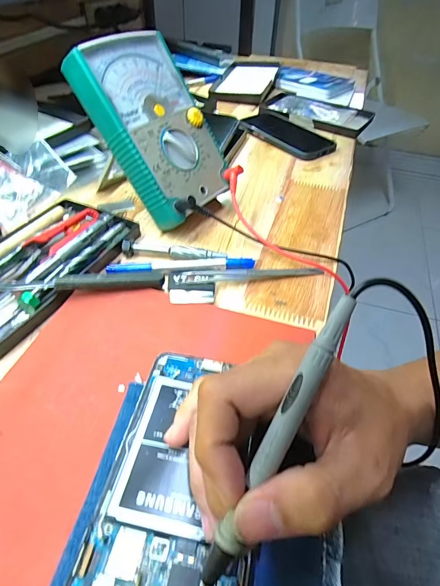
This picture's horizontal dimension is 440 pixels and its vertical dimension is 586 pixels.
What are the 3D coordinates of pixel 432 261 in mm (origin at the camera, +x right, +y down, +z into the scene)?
(1114, -165, 1899)

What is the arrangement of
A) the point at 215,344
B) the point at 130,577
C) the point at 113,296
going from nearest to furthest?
1. the point at 130,577
2. the point at 215,344
3. the point at 113,296

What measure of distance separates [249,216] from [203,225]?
53 mm

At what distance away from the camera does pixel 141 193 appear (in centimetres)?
34.8

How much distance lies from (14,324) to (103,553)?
177 millimetres

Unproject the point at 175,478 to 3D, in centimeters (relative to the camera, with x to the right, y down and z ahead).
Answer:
(-2.3, 9.6, 18.7)

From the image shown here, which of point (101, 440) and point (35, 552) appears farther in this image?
point (101, 440)

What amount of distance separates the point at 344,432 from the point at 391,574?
21.6cm

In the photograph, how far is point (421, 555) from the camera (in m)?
0.29

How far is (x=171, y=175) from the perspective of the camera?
347 mm

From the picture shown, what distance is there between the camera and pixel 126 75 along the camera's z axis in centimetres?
33.5

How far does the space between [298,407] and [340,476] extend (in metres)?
0.03

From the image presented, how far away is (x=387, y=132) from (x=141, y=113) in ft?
4.53

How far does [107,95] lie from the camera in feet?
1.04

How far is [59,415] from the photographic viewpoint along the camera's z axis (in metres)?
0.22

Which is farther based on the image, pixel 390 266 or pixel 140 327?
pixel 390 266

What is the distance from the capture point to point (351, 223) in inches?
70.25

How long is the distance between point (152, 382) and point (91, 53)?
0.28 metres

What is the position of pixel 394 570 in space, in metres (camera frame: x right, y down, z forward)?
(0.136, 0.215, 0.281)

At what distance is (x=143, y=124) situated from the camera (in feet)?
1.11

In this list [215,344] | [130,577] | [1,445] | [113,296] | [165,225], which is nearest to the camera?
[130,577]

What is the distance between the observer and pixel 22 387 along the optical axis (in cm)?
23.6

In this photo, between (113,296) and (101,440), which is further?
(113,296)
